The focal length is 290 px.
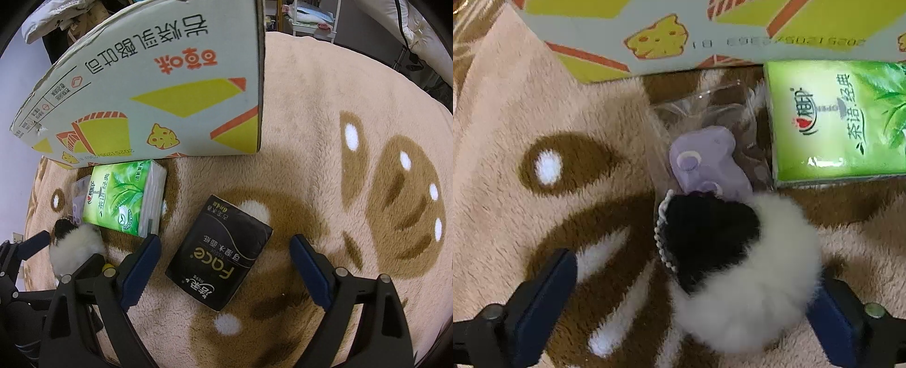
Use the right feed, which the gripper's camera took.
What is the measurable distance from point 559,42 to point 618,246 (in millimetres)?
95

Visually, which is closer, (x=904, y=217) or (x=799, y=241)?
(x=799, y=241)

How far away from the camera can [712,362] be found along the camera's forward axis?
11.8 cm

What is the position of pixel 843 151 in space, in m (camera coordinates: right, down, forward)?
(0.062, -0.012, 0.096)

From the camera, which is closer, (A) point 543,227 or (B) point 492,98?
(A) point 543,227

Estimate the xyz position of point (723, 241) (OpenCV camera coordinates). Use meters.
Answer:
(0.013, 0.017, 0.085)

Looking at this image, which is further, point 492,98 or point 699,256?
point 492,98

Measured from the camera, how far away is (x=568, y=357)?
125 mm

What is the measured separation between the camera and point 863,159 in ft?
0.31

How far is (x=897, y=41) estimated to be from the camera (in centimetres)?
9.4

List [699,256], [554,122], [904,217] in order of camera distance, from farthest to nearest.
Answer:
[554,122]
[904,217]
[699,256]

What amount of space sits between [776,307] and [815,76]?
8.9 cm

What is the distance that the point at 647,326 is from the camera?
12.4 centimetres

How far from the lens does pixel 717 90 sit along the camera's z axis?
136 mm

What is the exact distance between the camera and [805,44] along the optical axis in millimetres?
108

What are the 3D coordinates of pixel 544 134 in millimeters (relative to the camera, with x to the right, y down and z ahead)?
(-74, -27, 144)

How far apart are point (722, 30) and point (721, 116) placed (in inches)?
1.65

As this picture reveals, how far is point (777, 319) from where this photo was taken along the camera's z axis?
82 mm

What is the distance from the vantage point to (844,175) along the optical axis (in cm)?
9.7

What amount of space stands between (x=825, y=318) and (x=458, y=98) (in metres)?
0.29

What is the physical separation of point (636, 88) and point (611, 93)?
0.045ft

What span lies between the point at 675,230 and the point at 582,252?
2.34 inches

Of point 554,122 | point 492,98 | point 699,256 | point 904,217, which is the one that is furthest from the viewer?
point 492,98
